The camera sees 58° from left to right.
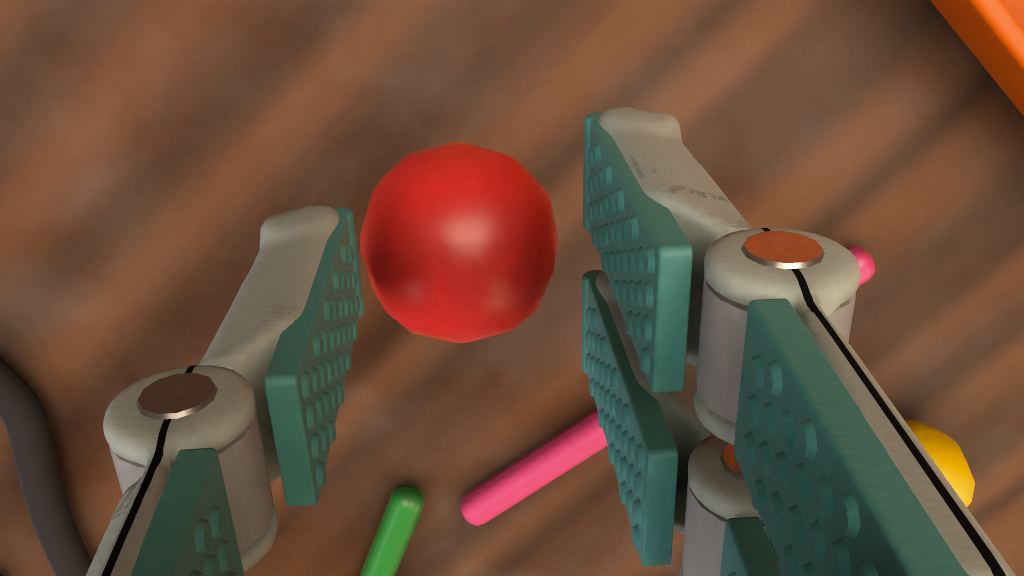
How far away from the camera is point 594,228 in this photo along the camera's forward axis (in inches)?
5.26

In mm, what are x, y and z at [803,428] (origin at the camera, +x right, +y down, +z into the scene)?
(22, 11, 70)

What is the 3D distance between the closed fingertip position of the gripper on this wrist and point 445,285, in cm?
1.6

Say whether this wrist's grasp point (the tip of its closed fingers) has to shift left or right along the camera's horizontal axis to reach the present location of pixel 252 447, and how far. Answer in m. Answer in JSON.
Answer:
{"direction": "left", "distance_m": 0.022}

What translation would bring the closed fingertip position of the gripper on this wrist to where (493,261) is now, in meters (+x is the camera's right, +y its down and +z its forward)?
(0.002, -0.007, 0.015)

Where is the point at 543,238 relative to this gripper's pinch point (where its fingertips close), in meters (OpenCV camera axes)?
(0.010, -0.011, 0.021)

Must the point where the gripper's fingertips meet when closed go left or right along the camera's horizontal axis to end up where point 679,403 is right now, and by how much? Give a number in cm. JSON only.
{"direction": "right", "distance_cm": 2.6}

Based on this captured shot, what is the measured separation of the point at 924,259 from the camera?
10.41 inches

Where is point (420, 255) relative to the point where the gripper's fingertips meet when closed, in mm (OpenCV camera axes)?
(-9, -8, 14)

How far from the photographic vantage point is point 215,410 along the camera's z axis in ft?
0.304

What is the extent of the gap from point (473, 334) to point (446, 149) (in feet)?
0.102

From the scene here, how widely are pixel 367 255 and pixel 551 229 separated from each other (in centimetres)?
3.1

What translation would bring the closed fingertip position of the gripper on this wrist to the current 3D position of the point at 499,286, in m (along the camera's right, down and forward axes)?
(0.003, -0.003, 0.017)

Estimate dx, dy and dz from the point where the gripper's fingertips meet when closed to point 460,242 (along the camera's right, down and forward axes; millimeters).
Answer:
(-3, -10, 13)

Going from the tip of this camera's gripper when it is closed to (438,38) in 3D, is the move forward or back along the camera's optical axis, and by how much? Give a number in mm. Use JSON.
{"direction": "forward", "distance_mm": 83}

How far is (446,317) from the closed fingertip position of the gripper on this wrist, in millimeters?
21

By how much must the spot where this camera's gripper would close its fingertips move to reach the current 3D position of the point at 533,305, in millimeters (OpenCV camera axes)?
(9, 0, 27)

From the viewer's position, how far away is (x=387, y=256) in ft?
0.486

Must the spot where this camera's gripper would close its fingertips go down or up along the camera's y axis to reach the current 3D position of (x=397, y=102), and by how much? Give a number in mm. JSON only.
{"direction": "up", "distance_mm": 47}
